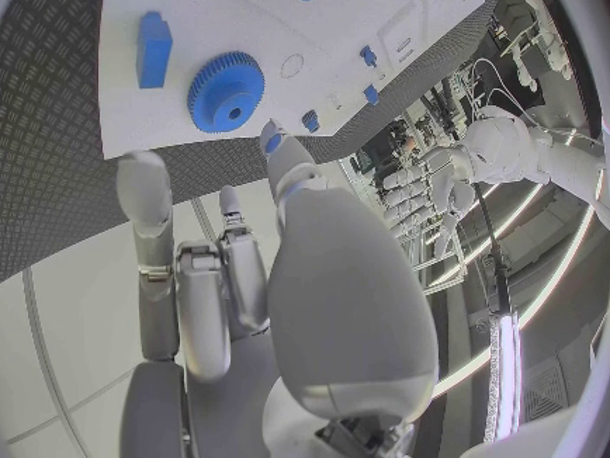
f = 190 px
| true width of the gear (centimetres) | 5 |
| lens-to-gear distance (centimetres) | 11 |
